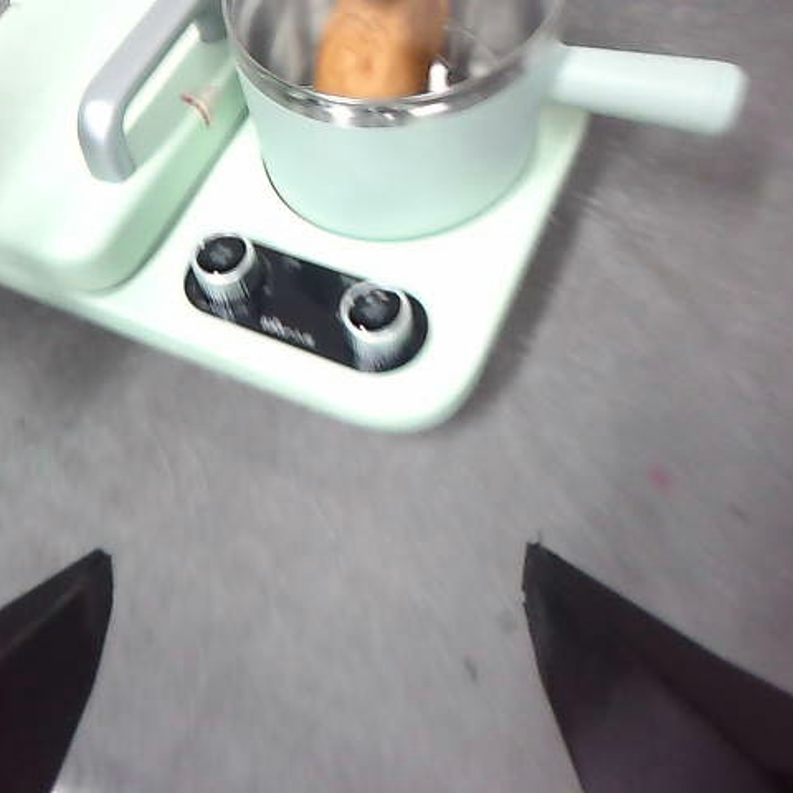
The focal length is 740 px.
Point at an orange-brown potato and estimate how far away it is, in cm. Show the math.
Location: (380, 45)
Edges: (319, 49), (438, 49)
Size in the image = 438 - 319 = 119 px
Real size ~ 6.1 cm
Distance = focal length * real size / size in the image = 740 * 6.1 / 119 = 37.9 cm
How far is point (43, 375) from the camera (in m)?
0.446
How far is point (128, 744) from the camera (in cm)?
34.7
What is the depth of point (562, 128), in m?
0.407
